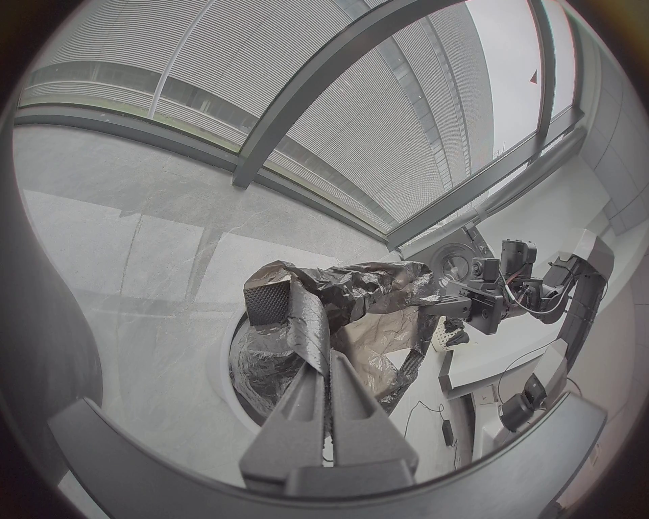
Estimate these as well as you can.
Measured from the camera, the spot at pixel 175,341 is 276mm away.
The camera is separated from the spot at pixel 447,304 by 196mm.
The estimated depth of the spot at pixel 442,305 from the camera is 196mm.
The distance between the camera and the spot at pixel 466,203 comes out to 1244mm.
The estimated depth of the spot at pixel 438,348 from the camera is 1348mm.
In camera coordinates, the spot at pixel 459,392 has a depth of 1051mm.
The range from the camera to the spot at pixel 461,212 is 1513mm.
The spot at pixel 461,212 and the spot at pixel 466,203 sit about 323mm from each other.
